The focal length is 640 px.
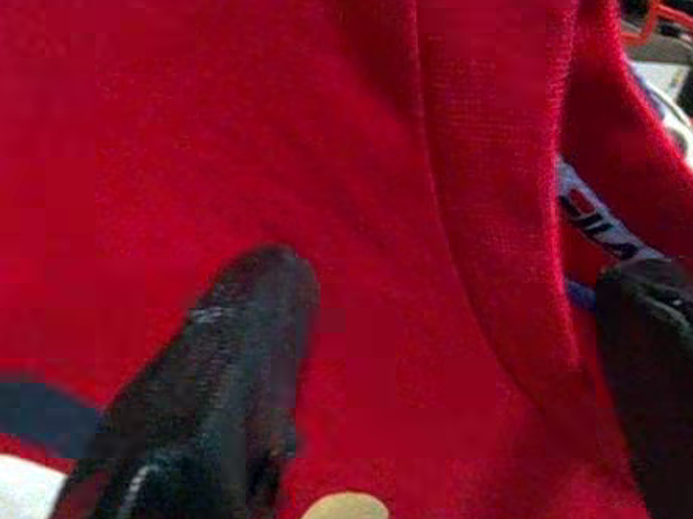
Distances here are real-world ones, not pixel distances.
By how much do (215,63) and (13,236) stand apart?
0.164 feet

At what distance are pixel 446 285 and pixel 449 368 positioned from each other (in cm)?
2.0

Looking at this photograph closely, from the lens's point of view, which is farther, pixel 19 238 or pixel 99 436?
pixel 19 238

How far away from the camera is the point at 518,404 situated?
4.83 inches

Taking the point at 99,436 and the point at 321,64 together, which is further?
the point at 321,64

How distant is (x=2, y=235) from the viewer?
11.8cm

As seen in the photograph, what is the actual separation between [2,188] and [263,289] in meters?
0.057

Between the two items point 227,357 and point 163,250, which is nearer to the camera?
point 227,357

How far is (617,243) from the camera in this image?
0.107m

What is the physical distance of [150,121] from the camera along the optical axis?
10.8 centimetres

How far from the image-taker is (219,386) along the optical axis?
0.220ft

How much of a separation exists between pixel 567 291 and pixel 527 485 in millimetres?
49

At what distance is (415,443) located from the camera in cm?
13.6

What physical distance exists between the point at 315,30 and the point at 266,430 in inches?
2.31

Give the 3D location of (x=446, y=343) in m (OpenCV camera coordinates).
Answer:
(0.019, 0.016, 0.118)

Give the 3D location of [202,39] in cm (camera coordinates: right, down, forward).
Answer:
(-2.3, -3.5, 10.1)

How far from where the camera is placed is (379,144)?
0.102 metres

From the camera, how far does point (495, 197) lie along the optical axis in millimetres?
94

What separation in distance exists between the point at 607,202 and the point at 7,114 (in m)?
0.100

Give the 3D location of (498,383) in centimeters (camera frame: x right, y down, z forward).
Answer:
(2.9, 2.4, 12.1)

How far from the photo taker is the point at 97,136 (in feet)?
0.360
